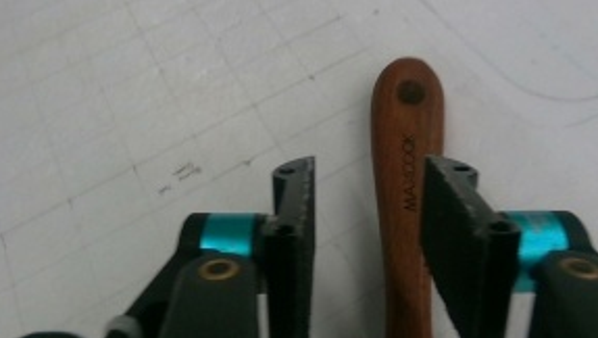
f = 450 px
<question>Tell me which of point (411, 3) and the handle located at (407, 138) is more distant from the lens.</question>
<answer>It would be point (411, 3).</answer>
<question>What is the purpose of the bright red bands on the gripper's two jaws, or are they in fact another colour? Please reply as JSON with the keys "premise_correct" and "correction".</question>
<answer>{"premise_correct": false, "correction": "The bands on the gripper are teal blue, not red."}</answer>
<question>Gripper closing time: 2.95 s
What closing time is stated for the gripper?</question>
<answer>2.95 s</answer>
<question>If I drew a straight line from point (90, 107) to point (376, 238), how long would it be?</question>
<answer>I'd say 11.8cm.</answer>
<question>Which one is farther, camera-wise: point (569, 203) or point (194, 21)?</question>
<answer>Looks like point (194, 21).</answer>
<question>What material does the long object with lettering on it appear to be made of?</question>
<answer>Brown wood</answer>
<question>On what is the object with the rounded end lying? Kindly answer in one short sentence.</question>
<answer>It is lying on a whitish surface marked with thin lines.</answer>
